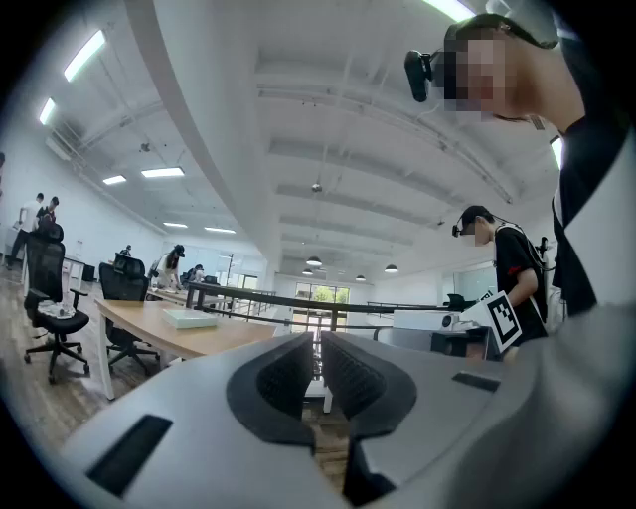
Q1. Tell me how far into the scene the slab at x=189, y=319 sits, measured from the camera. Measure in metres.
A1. 0.74 m

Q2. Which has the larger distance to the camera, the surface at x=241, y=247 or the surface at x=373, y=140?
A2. the surface at x=241, y=247

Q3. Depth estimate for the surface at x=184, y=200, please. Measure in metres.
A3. 4.41 m

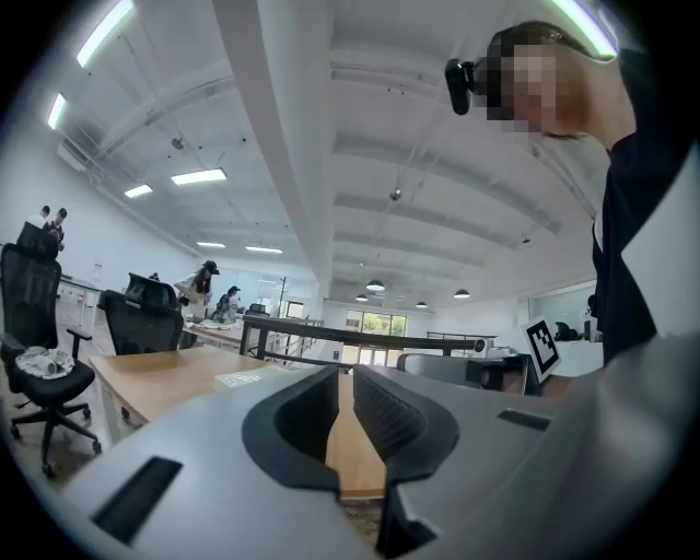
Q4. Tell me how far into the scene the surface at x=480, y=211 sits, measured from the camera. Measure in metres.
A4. 3.10 m

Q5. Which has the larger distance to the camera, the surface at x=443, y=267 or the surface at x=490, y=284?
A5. the surface at x=443, y=267

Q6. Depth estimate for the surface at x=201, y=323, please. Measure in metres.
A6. 1.52 m

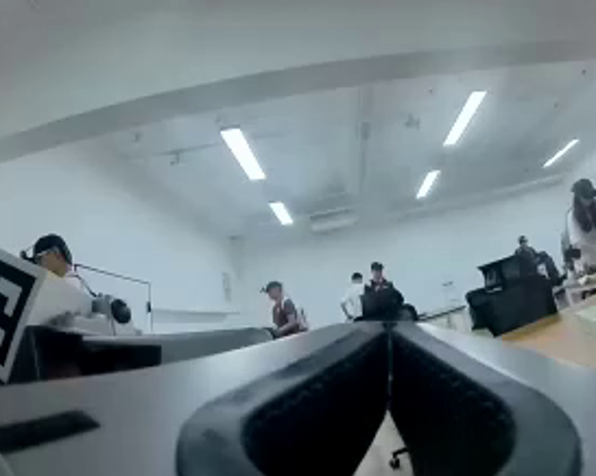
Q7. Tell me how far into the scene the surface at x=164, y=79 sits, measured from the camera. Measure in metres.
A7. 1.59 m

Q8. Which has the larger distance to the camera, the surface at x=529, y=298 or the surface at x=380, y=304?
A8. the surface at x=380, y=304

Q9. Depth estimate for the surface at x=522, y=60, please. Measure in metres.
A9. 1.49 m

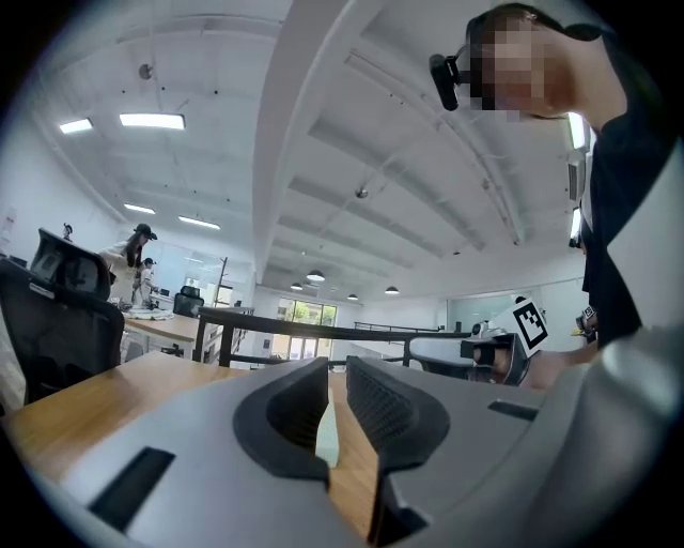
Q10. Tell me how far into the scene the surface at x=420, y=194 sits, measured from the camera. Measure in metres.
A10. 2.91 m

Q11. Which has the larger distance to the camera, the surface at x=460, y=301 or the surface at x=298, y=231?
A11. the surface at x=460, y=301

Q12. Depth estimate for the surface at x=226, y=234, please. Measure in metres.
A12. 4.69 m

